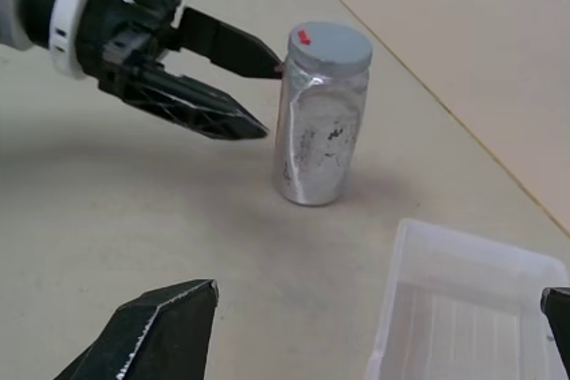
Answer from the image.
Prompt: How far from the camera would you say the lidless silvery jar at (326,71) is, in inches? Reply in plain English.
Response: The lidless silvery jar at (326,71) is at a depth of 11.6 in.

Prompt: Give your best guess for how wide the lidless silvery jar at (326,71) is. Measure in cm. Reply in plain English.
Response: The estimated width of the lidless silvery jar at (326,71) is 4.9 cm.

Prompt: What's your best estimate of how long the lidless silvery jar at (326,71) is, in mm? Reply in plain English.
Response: From one end to the other, the lidless silvery jar at (326,71) is roughly 115 mm.

